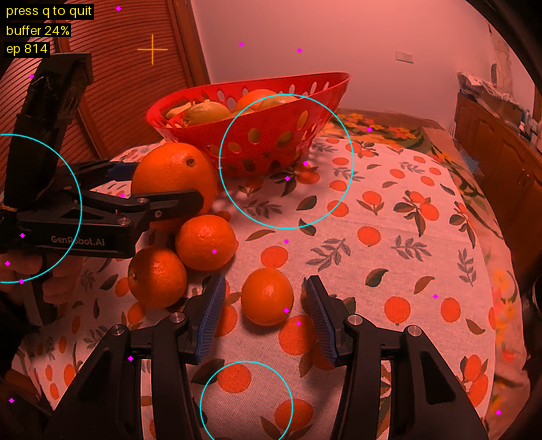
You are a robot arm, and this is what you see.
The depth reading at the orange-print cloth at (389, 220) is 165 mm.
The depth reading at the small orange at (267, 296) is 111 mm.
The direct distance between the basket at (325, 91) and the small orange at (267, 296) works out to 154 mm.
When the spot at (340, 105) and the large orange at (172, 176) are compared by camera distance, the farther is the spot at (340, 105).
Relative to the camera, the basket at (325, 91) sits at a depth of 136 mm.
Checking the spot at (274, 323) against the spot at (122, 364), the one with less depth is the spot at (122, 364).
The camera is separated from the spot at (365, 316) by 115 mm.
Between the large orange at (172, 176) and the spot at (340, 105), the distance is 2039 mm.
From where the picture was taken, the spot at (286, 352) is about 109 mm away.
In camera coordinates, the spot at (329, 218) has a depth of 177 mm.
